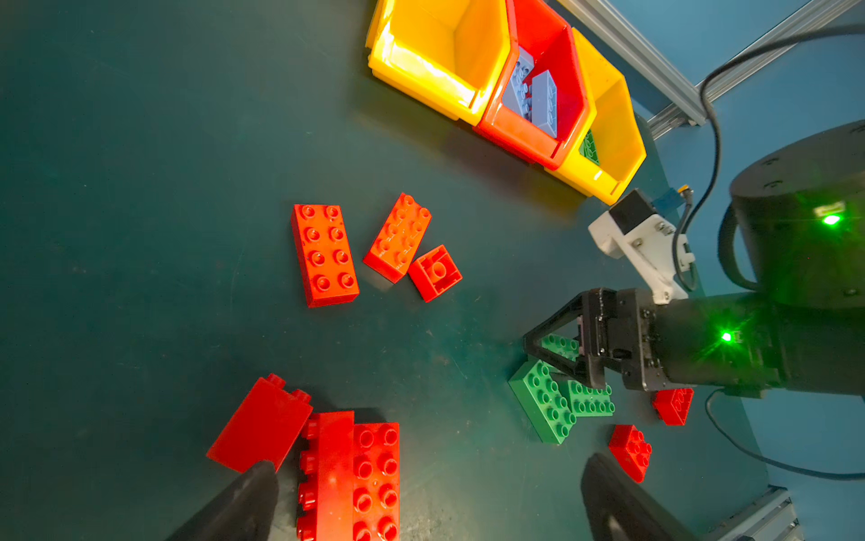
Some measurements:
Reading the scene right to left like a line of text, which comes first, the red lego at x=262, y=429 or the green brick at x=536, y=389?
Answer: The green brick
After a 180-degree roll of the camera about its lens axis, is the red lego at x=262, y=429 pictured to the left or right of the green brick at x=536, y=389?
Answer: Right
